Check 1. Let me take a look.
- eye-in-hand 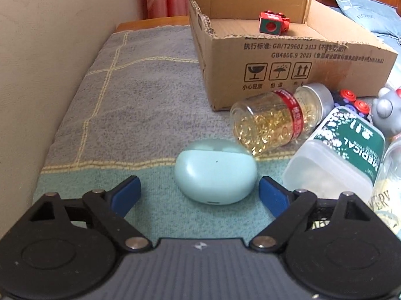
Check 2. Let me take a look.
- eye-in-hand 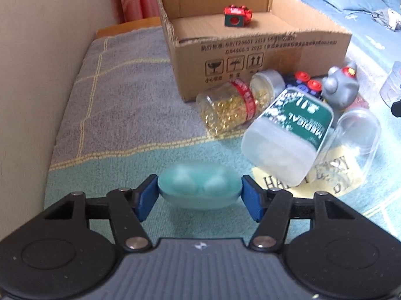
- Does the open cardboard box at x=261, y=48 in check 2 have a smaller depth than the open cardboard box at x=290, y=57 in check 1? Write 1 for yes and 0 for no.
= 0
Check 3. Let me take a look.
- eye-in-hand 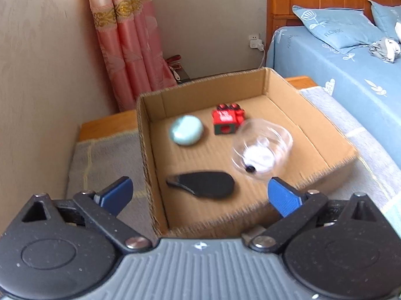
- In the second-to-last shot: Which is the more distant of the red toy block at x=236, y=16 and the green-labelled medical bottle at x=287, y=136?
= red toy block
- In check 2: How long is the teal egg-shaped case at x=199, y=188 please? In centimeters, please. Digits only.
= 5.2
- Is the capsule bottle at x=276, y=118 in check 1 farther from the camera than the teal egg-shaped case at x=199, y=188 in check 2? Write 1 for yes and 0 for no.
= 1
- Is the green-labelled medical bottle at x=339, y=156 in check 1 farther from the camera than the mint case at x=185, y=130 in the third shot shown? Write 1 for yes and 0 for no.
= 0
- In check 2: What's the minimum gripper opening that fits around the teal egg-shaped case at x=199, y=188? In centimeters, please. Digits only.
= 3.2
